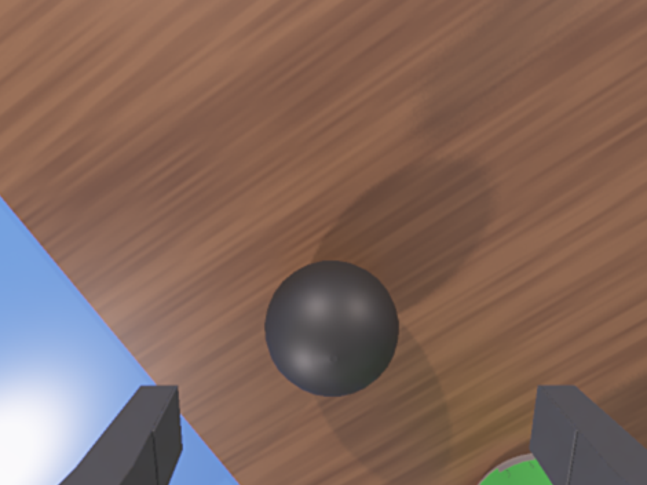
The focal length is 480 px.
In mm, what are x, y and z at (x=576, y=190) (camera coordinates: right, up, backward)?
(87, 18, -165)

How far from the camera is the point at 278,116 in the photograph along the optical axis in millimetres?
157

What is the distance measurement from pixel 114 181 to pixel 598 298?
0.18 meters

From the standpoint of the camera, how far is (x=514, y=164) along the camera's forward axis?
0.532 feet

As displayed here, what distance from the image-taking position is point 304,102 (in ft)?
0.51

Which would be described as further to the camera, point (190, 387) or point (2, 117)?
point (190, 387)

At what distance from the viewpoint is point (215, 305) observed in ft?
0.57

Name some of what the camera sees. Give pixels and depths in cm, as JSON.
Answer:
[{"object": "ball", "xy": [332, 328], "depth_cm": 13.1}]

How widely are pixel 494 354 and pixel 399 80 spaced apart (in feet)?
0.35

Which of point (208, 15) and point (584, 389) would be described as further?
point (584, 389)

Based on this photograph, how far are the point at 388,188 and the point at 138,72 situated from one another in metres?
0.09

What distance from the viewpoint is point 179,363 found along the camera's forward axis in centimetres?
17.9

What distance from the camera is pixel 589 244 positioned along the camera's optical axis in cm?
16.9

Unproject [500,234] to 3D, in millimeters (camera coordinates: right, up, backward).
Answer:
(62, 3, -168)

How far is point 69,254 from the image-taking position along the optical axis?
16.8 centimetres

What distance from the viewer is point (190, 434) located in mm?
188

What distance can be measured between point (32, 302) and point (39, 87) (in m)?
0.08
